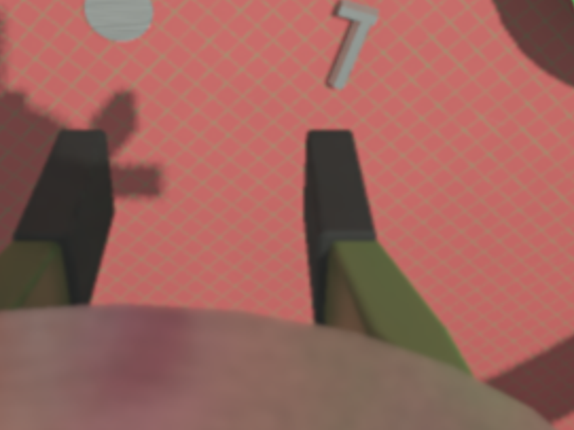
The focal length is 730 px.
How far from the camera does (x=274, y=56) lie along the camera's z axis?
0.282 m

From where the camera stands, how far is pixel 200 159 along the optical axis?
0.312 meters

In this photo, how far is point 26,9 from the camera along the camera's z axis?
26.4cm

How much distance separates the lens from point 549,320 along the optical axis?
385 millimetres

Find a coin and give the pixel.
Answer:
[119,9]

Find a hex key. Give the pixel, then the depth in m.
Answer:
(354,39), 0.272 m

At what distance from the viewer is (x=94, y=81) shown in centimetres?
28.5
